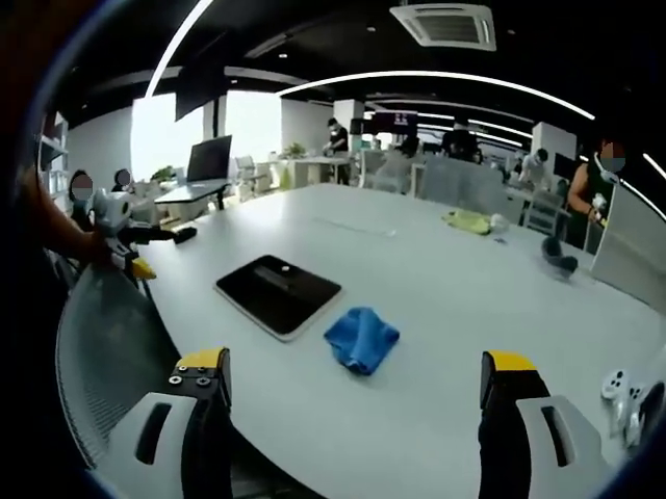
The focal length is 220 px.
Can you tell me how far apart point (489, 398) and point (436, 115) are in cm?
683.0

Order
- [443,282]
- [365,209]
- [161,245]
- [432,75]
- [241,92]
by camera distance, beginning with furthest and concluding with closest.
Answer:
[241,92] → [432,75] → [365,209] → [161,245] → [443,282]

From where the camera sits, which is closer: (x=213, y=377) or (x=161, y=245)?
(x=213, y=377)

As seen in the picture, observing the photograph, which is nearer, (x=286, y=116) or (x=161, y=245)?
(x=161, y=245)

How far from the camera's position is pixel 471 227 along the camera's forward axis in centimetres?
74.4

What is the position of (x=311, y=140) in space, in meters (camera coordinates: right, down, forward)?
(-1.085, -3.503, 6.102)

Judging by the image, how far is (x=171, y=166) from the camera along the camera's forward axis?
6.930ft

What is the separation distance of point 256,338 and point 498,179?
4.199ft

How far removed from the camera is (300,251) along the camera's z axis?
54.8 cm

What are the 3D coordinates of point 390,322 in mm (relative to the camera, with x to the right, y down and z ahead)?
(71, 111, 336)

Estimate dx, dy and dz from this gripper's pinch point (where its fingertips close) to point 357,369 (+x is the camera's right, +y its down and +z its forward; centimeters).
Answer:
(0.2, 9.1, 12.3)

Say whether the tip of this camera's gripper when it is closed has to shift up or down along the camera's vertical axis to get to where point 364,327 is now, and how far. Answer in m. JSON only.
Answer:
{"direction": "down", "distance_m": 0.047}

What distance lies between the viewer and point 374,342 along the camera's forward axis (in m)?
0.272

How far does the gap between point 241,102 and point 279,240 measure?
5.738 m

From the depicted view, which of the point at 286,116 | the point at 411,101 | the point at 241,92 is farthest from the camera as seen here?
the point at 286,116

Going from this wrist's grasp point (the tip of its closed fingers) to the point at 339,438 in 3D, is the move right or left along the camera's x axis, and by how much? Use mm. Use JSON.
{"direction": "left", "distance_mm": 19}

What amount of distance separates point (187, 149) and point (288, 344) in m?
5.119

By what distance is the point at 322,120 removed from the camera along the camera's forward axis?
20.202 ft

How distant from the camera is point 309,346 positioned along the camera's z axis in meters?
0.289

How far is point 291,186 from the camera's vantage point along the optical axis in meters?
4.255

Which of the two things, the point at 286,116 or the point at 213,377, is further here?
the point at 286,116

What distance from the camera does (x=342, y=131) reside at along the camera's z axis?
458.8 cm

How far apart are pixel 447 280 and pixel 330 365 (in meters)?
0.317

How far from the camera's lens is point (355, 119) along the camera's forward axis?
3.878m

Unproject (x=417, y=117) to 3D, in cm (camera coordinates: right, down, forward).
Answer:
(98.2, -188.3, 250.5)

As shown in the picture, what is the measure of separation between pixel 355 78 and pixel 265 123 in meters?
2.600

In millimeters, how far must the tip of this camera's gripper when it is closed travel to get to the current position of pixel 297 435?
161
